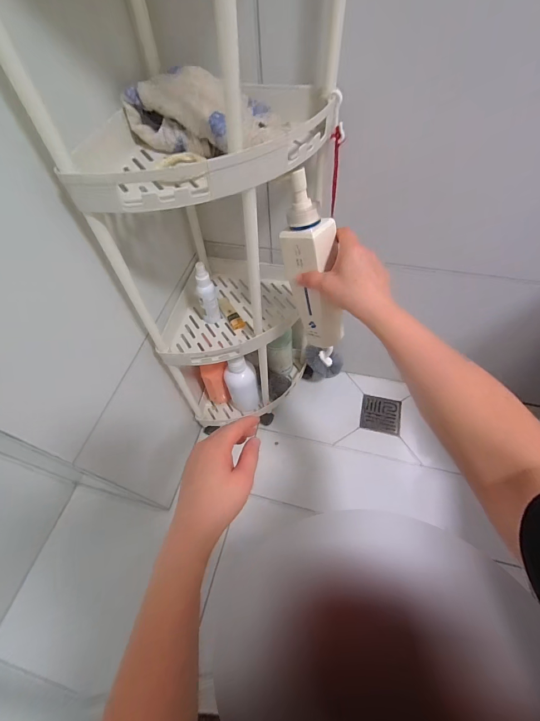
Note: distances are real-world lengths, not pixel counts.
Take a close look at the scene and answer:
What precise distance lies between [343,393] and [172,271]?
567 millimetres

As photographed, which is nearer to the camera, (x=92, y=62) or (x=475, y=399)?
(x=475, y=399)

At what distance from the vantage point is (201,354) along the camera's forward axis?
54.7cm

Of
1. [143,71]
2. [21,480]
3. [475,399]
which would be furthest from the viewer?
[21,480]

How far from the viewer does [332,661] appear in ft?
1.201

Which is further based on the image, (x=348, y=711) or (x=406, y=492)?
(x=406, y=492)

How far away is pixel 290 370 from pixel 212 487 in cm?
57.4

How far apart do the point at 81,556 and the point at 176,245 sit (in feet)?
2.355

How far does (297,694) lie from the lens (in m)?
0.350

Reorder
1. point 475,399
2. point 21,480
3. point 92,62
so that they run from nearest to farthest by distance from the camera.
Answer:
point 475,399 → point 92,62 → point 21,480

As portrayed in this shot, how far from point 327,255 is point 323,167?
0.132 m

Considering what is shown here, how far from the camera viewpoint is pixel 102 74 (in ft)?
1.144

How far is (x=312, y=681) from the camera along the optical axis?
14.08 inches

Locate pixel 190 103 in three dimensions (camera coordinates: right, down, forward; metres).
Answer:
(-0.082, -0.263, 0.323)

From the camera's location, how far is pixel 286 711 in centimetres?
34.2

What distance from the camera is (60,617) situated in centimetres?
66.4

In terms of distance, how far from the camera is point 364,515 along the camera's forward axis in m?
0.717

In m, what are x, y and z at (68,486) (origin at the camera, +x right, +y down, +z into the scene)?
(-0.478, 0.300, 0.747)

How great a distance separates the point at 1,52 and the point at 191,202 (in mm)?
155

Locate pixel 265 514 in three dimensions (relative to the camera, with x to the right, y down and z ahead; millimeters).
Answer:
(-10, 369, 755)

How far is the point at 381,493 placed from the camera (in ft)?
2.362

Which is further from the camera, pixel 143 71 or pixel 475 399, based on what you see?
pixel 143 71

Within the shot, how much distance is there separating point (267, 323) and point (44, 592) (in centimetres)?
74.3
